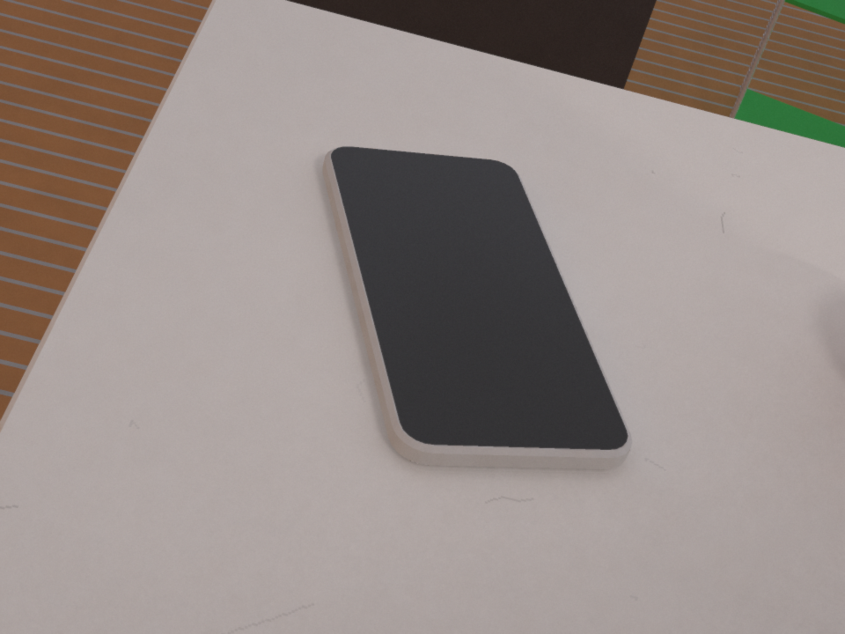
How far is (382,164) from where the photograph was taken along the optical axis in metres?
0.527

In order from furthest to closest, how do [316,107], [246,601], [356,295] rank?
[316,107]
[356,295]
[246,601]

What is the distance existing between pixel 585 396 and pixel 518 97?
201 mm

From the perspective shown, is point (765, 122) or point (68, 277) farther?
point (765, 122)

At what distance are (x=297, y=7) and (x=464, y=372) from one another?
0.813 feet

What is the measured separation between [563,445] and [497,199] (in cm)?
12.9

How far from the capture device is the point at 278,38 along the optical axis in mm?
600

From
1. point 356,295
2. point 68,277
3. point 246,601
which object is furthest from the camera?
point 68,277

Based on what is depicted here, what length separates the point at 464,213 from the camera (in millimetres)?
514

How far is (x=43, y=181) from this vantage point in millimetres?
1865

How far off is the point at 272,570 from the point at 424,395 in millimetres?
81

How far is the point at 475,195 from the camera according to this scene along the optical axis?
52.6 centimetres

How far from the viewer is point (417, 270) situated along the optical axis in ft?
1.575

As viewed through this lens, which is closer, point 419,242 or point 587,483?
point 587,483

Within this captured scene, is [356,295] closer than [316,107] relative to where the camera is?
Yes

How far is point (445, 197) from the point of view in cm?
51.9

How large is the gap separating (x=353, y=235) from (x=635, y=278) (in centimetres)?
11.0

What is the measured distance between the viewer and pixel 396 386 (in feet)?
1.415

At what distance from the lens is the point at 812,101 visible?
261.0 cm

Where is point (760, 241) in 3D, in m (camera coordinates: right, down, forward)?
(0.135, -0.030, 0.564)

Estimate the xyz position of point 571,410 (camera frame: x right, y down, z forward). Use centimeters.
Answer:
(4.7, 2.9, 44.2)

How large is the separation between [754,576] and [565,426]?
0.071m

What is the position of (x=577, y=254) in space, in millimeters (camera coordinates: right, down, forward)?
(58, -23, 526)
